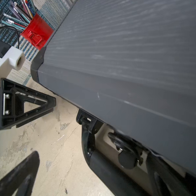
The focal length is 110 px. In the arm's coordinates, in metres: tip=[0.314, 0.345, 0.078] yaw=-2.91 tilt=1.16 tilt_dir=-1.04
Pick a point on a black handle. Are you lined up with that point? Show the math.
Black handle: at (101, 164)
Where the gripper would land if lowered vertically: (116, 165)
Error right in the image ≈ -0.018 m
Error up in the image ≈ 0.000 m
Image right, in the arm's axes = (cos(yaw), sin(yaw)) = (cos(-2.91), sin(-2.91)) = (-0.973, -0.230)
Image up, in the arm's axes = (-sin(yaw), cos(yaw)) = (0.230, -0.973)
Move = error right · image right + error up · image up = -0.018 · (-0.973, -0.230) + 0.000 · (0.230, -0.973) = (0.018, 0.004) m
Goal = tip + move = (0.314, 0.345) + (0.018, 0.004) = (0.332, 0.349) m
Length of the move = √(0.018² + 0.004²) = 0.018 m
Lined up (within 0.02 m)? 0.018 < 0.02, so yes
